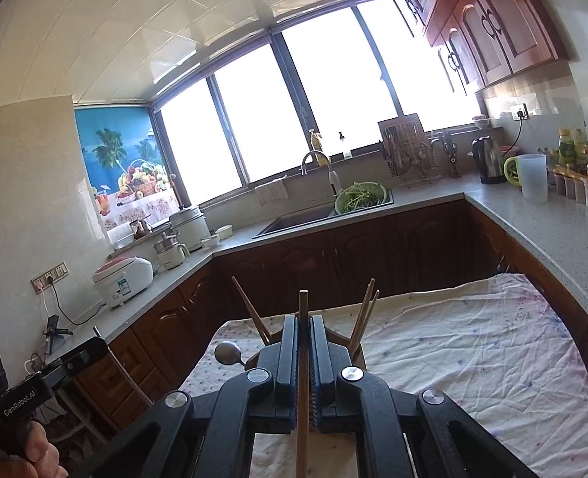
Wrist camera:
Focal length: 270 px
Looking at this photo, what's the depth of the surface at 373,133? [meters] Roughly is fine.
About 1.7 meters from the camera.
Tell which is farther away: the surface at 490,353 or the surface at 109,179.
Probably the surface at 109,179.
depth of the surface at 179,107
[meters] Roughly is fine.
The surface at 179,107 sits about 2.1 meters away.
What is the depth value of the surface at 258,55? [meters] Roughly is fine.
Roughly 1.8 meters from the viewpoint.
What's the distance to the surface at 240,95 from the camera position? [meters] Roughly is fine.
Depth: 2.0 meters.
Tell me if the surface at 255,75 is nearer to the camera than 0.8 meters. (Y/N)
N
